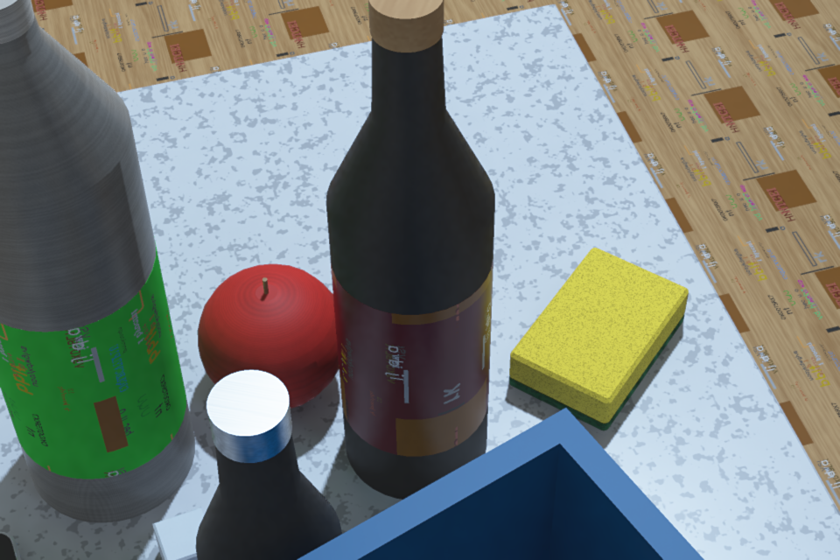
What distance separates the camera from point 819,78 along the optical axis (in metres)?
1.936

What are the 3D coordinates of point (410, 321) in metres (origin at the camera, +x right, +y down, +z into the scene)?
(-0.004, 0.019, 0.717)

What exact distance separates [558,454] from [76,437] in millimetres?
250

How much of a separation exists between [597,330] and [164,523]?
0.254m

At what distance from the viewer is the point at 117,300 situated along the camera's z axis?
708mm

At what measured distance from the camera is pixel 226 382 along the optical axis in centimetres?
58.7

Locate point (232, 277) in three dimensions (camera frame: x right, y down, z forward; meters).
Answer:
(-0.100, -0.001, 0.843)

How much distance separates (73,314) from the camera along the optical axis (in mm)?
698

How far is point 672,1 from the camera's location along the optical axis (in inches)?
80.20

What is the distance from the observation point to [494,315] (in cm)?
90.9

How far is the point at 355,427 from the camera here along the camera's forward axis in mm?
803

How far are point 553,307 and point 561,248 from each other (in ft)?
0.247

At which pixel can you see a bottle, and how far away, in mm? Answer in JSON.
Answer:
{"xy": [411, 267], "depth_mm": 690}

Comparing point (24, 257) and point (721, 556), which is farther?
point (721, 556)

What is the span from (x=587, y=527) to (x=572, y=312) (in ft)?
0.769

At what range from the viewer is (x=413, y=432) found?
78.1 cm

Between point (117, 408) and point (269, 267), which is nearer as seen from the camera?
point (117, 408)

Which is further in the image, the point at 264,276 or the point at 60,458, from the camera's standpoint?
the point at 264,276
